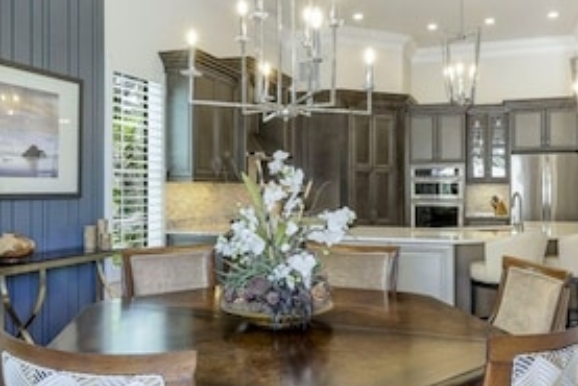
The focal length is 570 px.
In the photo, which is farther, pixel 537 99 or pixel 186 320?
pixel 537 99

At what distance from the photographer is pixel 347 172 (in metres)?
7.49

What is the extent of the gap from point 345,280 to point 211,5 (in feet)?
12.5

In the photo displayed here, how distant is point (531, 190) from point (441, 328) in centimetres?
591

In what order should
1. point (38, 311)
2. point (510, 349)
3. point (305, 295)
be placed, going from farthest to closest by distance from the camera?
1. point (38, 311)
2. point (305, 295)
3. point (510, 349)

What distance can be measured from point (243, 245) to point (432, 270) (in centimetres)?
255

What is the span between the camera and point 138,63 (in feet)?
15.5

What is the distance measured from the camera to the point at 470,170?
7708 mm

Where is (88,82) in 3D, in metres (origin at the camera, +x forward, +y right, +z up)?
(4.21, -1.46, 0.81)

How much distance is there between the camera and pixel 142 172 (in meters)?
4.82

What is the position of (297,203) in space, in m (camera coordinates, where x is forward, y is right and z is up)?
(2.16, 0.03, -0.04)

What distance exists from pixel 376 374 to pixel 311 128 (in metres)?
6.04

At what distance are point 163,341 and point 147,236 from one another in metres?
3.10

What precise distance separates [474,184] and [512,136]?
2.60 ft

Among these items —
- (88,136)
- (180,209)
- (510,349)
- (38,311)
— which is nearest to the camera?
(510,349)

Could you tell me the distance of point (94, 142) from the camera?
4.29m

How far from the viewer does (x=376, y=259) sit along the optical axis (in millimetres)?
2993

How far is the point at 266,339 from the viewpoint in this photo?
1.96 meters

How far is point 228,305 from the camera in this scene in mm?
2125

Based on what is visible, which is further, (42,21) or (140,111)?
(140,111)

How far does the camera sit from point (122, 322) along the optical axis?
2147 mm

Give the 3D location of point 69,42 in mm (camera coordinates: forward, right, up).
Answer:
(4044, -1529, 1049)

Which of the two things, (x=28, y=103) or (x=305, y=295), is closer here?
(x=305, y=295)
